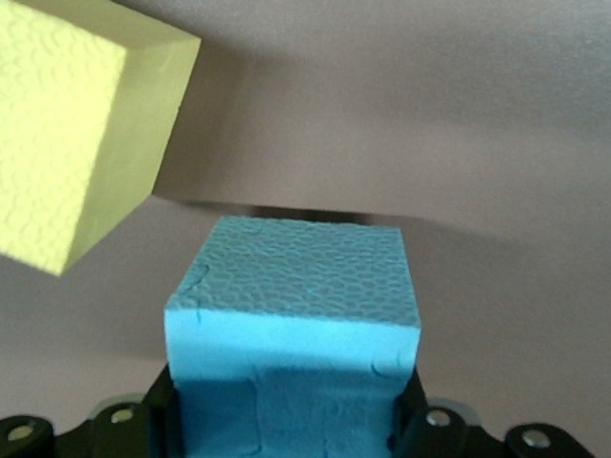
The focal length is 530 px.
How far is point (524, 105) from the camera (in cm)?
17.6
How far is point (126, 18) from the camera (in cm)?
15.1
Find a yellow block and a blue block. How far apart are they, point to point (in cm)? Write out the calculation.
Yellow block: pixel (38, 92), depth ≈ 11.7 cm
Blue block: pixel (293, 313), depth ≈ 12.2 cm
Gap across the image ≈ 7.6 cm
Depth gap = 12.2 - 11.7 = 0.5 cm
Distance = sqrt(gap across the image^2 + depth gap^2) = sqrt(7.6^2 + 0.5^2) = 7.6 cm
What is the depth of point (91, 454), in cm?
9.9
